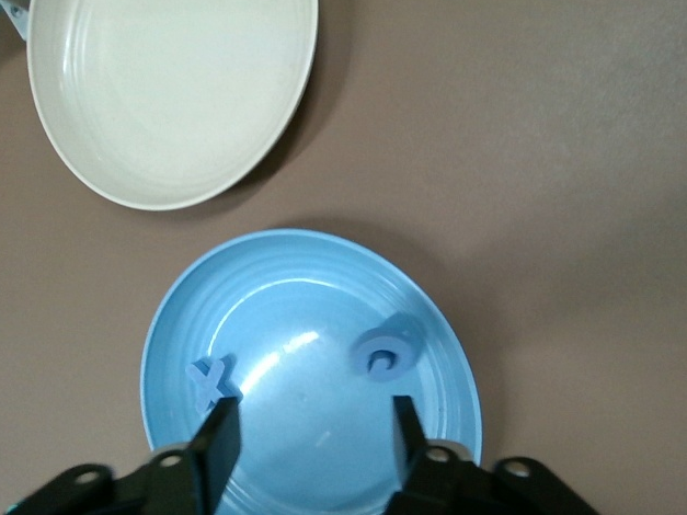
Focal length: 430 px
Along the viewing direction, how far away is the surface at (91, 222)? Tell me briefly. Approximately 29.4 centimetres.
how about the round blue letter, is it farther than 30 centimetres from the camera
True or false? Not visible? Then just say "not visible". false
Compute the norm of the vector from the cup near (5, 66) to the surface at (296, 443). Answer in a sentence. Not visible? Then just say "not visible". not visible
